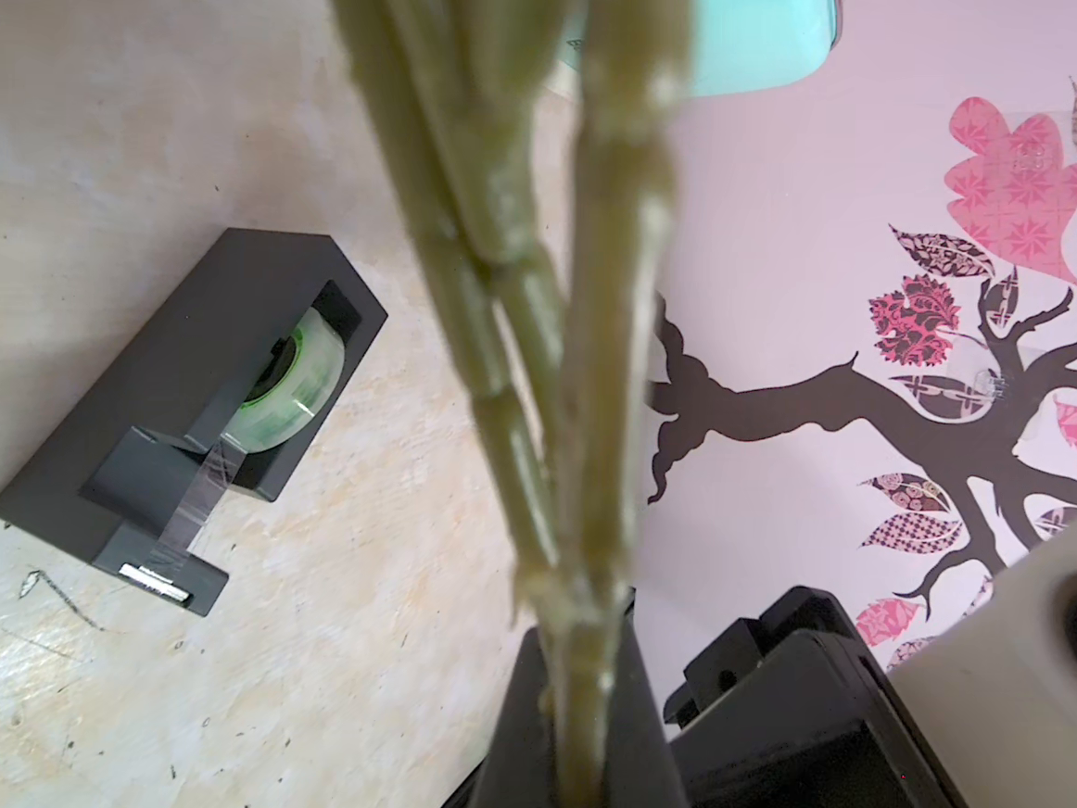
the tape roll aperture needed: 2.1 cm
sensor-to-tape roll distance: 20.1 cm
